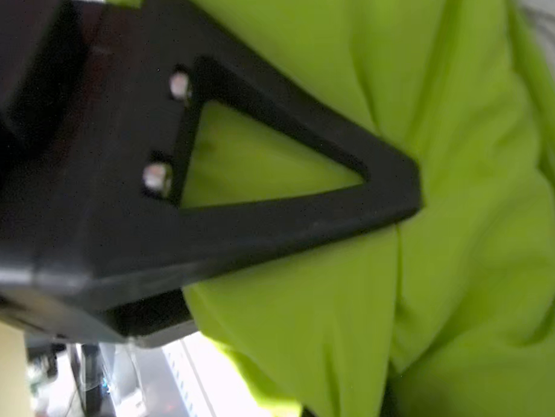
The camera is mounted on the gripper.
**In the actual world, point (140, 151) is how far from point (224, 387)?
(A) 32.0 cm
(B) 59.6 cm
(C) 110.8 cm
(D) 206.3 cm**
(A)

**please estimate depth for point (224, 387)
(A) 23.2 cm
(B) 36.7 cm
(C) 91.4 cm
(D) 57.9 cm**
(B)

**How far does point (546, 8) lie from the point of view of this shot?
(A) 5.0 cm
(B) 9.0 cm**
(B)

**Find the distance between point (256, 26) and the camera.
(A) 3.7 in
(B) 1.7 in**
(A)

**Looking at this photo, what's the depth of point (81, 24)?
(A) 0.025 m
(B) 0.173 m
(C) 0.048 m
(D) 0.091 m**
(D)

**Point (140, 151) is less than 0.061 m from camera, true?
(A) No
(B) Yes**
(A)

